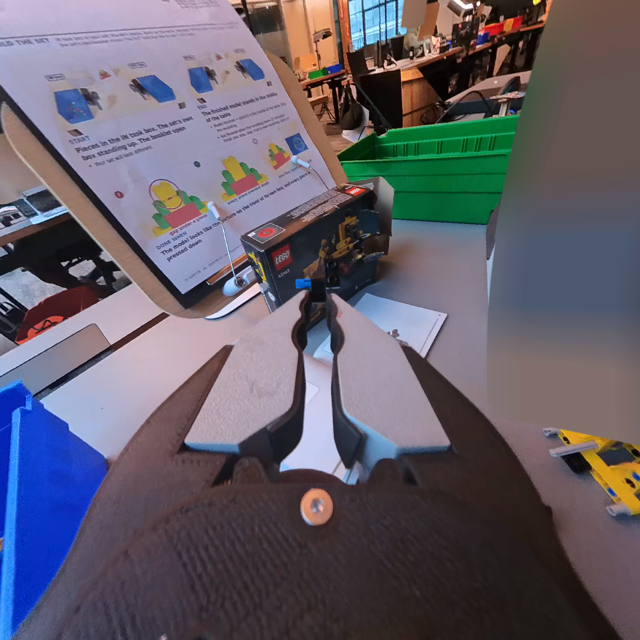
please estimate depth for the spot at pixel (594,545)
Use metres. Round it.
0.15 m
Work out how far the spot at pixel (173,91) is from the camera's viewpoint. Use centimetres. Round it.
28 cm
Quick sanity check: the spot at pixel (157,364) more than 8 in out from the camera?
Yes
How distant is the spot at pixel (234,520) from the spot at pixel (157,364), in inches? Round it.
13 in
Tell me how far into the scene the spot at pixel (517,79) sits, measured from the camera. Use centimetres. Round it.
64 cm
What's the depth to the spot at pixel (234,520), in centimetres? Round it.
5 cm
